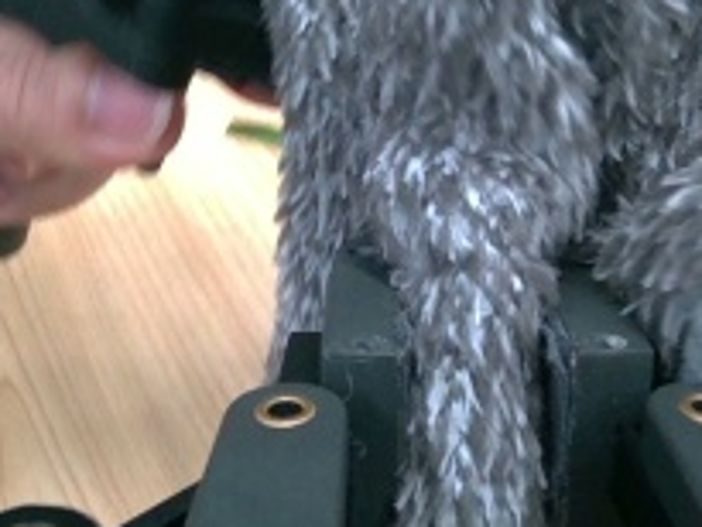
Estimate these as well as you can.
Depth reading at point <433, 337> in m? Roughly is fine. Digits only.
0.08

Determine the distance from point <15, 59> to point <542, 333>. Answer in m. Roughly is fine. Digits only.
0.09

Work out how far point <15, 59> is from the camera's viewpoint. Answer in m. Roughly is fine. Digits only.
0.12

